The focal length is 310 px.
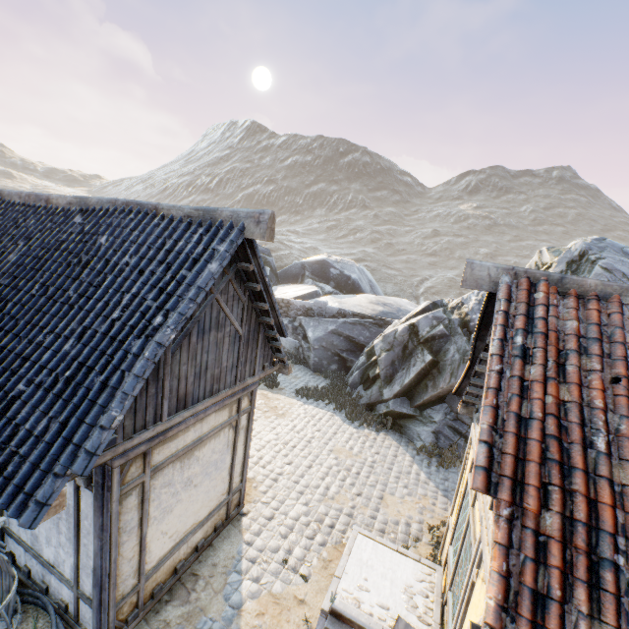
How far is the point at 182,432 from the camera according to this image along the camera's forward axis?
4734 mm

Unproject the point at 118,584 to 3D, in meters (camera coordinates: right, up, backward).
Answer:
(-2.63, -3.61, -4.21)

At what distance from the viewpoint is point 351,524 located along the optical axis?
6.94m

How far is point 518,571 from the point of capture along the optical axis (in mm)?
2412

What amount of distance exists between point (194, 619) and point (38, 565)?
2506mm

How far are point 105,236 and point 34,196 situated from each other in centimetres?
293

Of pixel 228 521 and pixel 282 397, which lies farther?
pixel 282 397

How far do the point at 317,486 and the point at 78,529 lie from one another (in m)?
5.18

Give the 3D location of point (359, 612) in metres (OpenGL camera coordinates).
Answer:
(0.64, -4.30, -4.53)

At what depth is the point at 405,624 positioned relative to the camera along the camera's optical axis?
166 inches

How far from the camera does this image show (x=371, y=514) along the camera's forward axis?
7.29 m

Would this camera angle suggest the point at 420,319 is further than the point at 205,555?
Yes

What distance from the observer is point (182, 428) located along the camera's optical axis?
4637 mm

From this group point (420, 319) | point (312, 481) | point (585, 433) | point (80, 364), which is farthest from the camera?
point (420, 319)

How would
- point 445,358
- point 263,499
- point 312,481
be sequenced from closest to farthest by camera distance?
point 263,499 → point 312,481 → point 445,358

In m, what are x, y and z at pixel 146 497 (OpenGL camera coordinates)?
(-2.29, -2.51, -4.30)

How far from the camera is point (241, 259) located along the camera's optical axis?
503 cm

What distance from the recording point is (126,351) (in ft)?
11.8

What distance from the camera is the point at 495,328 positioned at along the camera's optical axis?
3.49 m

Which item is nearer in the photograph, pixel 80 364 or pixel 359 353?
pixel 80 364

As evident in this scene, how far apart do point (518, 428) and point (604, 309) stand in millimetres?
1785

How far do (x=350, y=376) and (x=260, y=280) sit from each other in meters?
10.0

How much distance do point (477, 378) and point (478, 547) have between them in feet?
8.87
